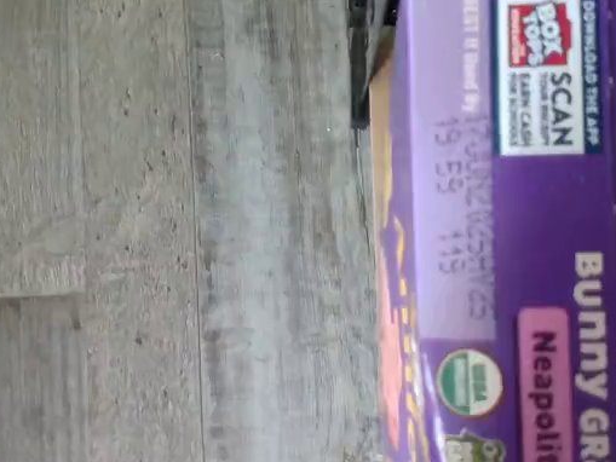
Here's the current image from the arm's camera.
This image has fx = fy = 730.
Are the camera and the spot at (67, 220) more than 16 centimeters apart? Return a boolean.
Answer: True
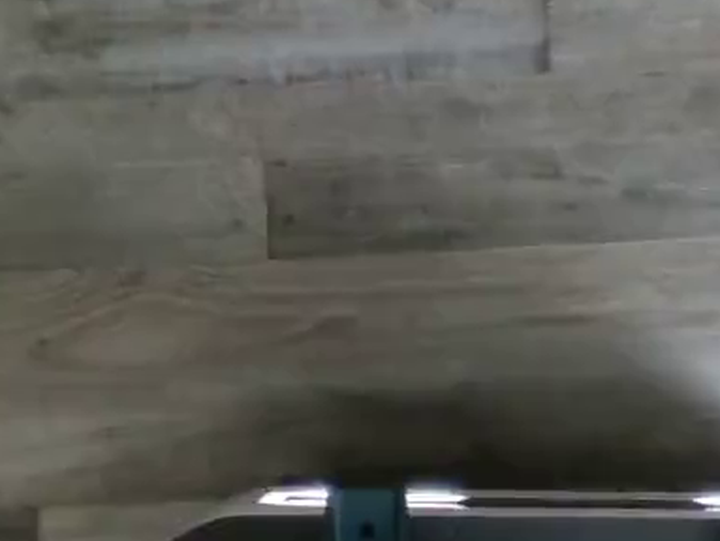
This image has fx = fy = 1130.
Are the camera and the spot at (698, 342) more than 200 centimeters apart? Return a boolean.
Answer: False
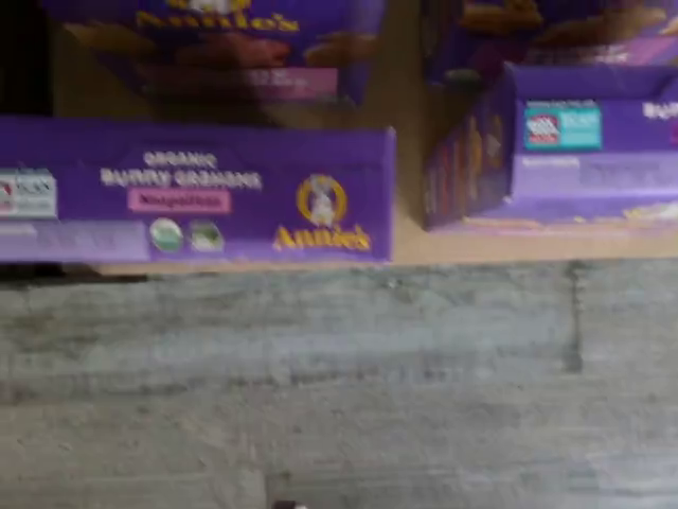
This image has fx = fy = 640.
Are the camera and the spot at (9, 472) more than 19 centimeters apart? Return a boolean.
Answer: True
